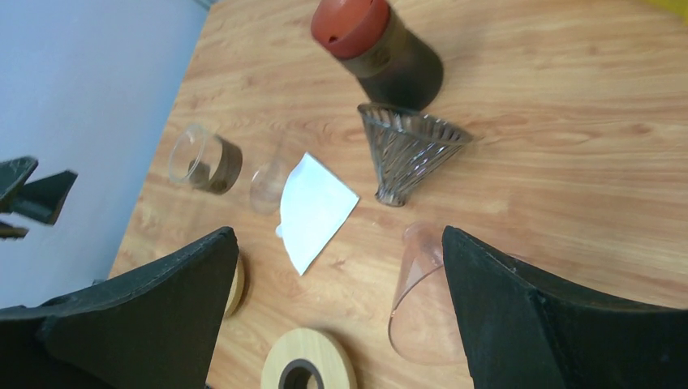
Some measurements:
Measured along the approach axis, the fingertips are short of the dark ribbed dripper cone at (414, 141) by 13.5cm.
Laterally, the dark ribbed dripper cone at (414, 141) lies away from the gripper tips by 6.6cm to the right.
